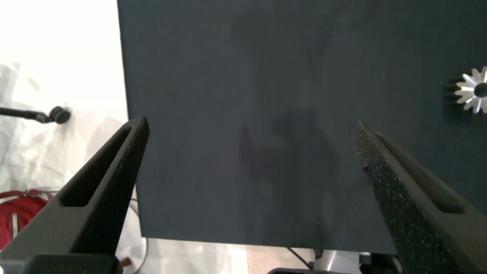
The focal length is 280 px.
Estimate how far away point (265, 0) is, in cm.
37.0
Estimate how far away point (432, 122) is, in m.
0.34
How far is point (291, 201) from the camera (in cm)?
39.5
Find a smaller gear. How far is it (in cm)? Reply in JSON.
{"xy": [478, 92], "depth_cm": 30.0}
